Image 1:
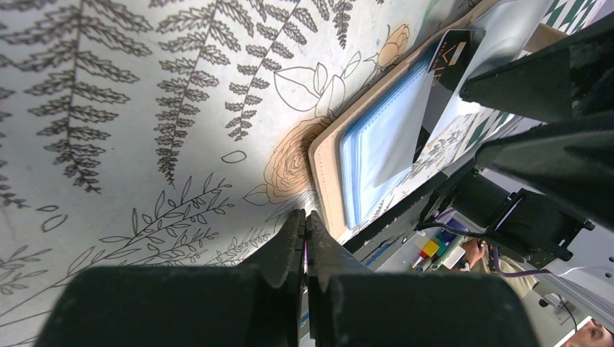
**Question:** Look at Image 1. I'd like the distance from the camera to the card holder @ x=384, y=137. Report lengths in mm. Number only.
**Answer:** 143

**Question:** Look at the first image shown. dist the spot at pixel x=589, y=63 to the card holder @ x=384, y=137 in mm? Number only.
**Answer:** 127

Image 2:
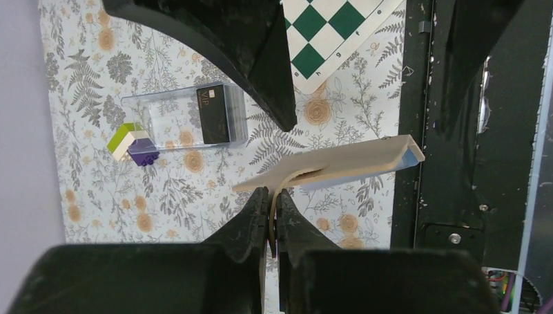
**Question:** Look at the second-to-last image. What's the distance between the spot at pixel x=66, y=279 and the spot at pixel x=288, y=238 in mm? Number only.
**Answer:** 60

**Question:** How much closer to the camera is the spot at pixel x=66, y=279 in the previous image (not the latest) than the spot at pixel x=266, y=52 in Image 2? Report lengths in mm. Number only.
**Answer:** 82

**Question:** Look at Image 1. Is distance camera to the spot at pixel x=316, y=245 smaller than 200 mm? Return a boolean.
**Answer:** true

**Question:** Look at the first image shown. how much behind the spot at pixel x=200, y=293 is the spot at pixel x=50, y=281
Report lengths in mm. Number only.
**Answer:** 43

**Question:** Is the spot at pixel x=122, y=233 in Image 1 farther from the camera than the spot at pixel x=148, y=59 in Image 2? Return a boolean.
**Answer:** false

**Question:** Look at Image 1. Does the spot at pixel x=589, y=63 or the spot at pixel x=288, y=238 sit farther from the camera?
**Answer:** spot at pixel x=589, y=63

